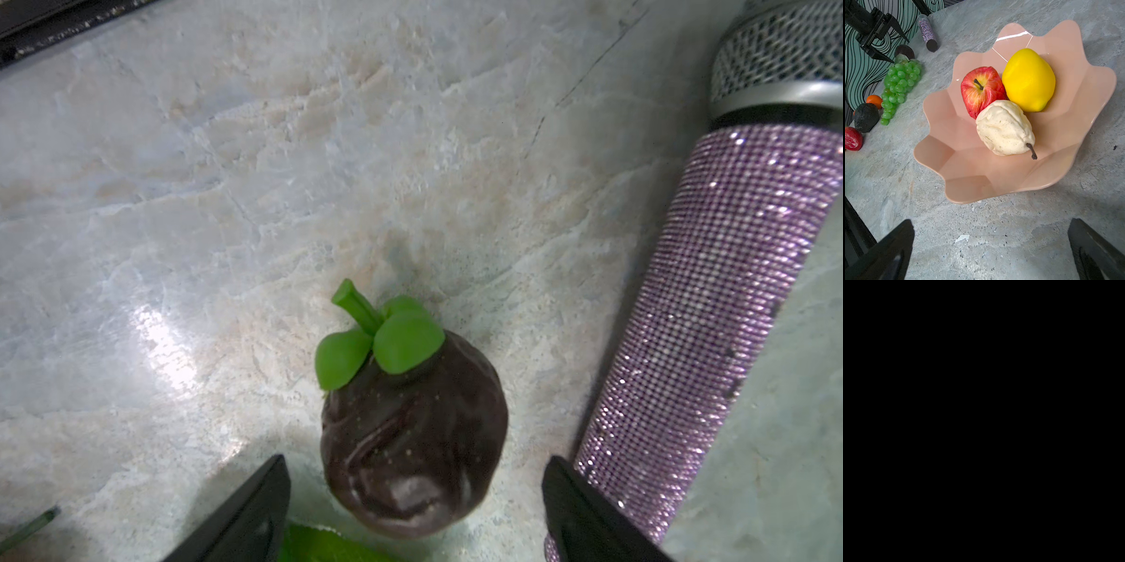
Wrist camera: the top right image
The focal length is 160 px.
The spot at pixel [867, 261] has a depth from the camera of 64 mm.
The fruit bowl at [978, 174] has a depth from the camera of 199 mm.
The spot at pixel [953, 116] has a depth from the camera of 277 mm.
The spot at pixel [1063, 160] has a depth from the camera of 129 mm.
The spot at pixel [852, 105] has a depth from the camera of 630 mm.
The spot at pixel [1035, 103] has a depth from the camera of 190 mm.
